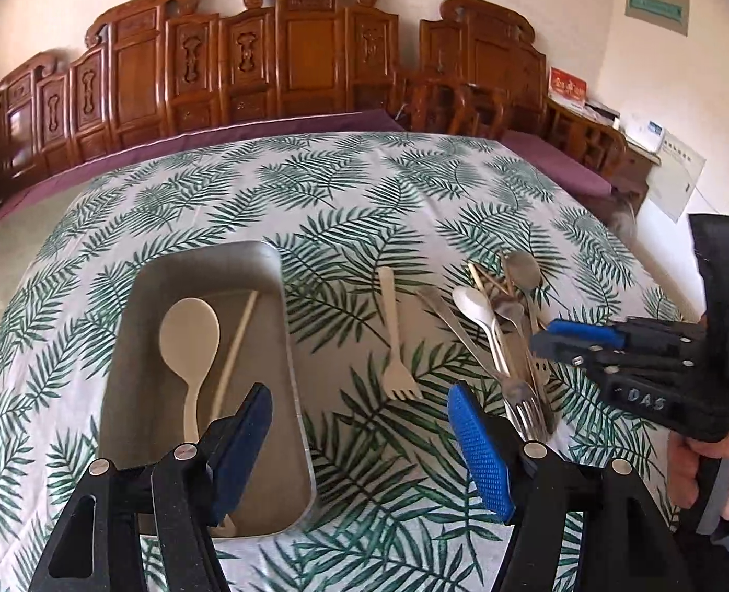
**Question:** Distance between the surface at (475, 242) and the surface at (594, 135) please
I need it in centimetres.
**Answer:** Best guess: 123.2 cm.

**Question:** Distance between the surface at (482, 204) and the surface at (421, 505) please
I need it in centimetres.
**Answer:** Best guess: 39.3 cm.

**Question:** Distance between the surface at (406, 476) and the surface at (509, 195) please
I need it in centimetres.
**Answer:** Best guess: 44.7 cm.

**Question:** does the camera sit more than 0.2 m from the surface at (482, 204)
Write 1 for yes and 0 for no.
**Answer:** 1

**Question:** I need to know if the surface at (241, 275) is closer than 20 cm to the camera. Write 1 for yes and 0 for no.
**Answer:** 0

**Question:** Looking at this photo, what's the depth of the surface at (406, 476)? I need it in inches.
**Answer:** About 6.9 in from the camera.

